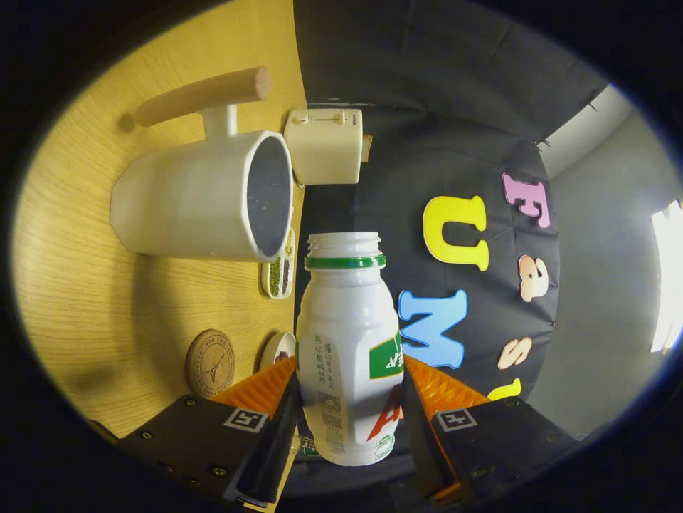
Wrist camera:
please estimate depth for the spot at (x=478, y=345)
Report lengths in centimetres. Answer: Approximately 62.9 cm.
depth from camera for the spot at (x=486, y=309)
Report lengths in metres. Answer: Approximately 0.642 m.
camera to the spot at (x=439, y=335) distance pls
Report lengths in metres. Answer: Approximately 0.635 m.
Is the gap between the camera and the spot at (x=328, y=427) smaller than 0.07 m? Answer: No.
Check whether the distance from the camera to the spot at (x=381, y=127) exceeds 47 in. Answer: No.
